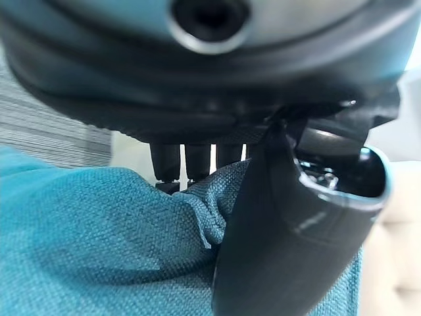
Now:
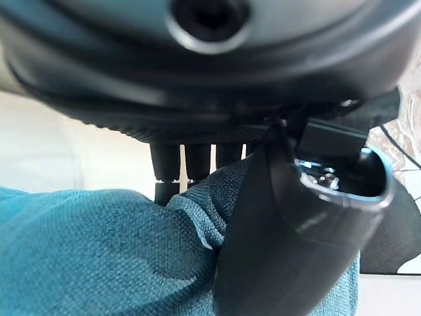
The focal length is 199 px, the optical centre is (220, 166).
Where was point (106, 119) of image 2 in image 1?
on the gripper
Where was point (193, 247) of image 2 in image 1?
moved
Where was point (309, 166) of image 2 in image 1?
moved
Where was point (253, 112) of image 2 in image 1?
on the gripper
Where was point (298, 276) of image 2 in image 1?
on the gripper
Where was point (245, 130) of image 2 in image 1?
on the gripper
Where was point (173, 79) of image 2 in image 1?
on the gripper
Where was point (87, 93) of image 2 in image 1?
on the gripper
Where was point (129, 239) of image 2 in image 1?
moved
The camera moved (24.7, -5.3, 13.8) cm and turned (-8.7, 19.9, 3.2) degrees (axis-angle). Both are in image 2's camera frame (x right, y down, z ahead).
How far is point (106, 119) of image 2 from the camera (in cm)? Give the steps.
Match in image 1: it moves with the camera, so can't triangulate
Estimated depth: about 7.1 cm
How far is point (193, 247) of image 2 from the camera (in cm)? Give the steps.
Match in image 1: it moved, so can't triangulate
Estimated depth: about 8.1 cm
